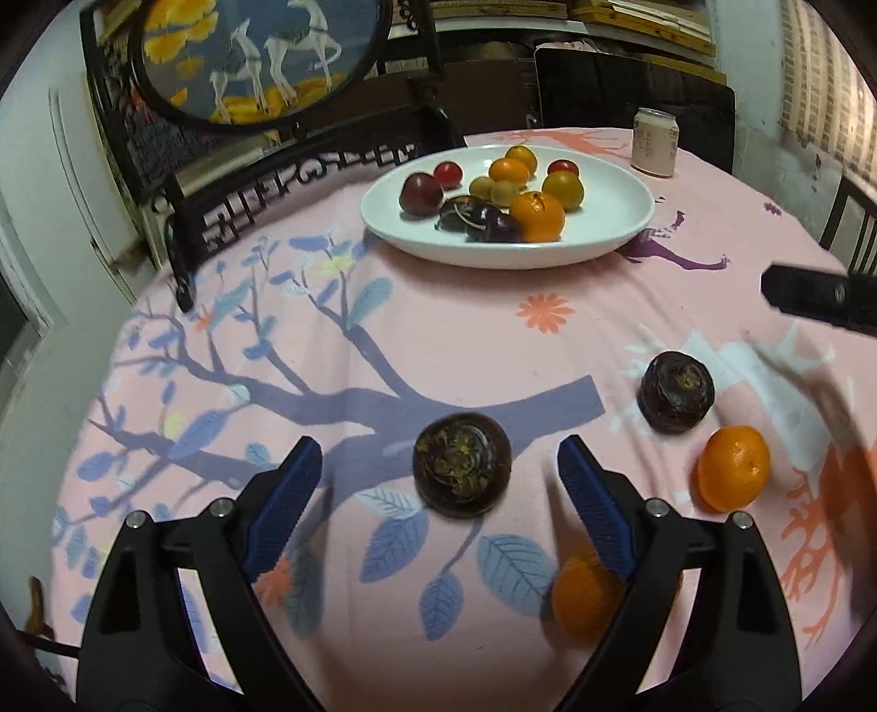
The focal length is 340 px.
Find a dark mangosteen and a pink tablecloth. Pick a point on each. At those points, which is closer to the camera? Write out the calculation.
Dark mangosteen: pixel (462, 464), depth ~ 11.9 cm
Pink tablecloth: pixel (439, 340), depth ~ 18.9 cm
Depths: 11.9 < 18.9
Closer to the camera: dark mangosteen
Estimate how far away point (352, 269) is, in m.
0.257
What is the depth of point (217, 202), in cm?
29.7
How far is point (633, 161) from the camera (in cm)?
35.5
